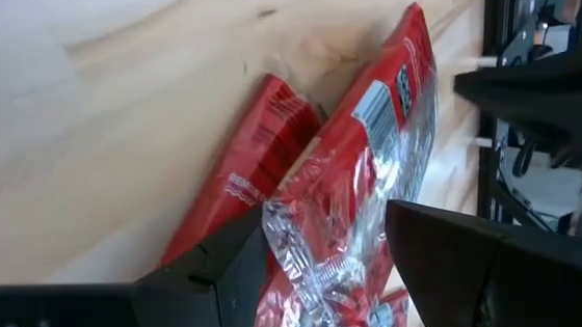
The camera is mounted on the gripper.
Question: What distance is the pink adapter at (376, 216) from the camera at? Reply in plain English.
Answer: I'd need a view that shows the pink adapter, and this one doesn't.

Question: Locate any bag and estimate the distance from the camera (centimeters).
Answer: (376, 125), 15.9 centimetres

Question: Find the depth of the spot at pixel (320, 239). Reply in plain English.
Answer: Relative to the camera, the spot at pixel (320, 239) sits at a depth of 12.6 centimetres.

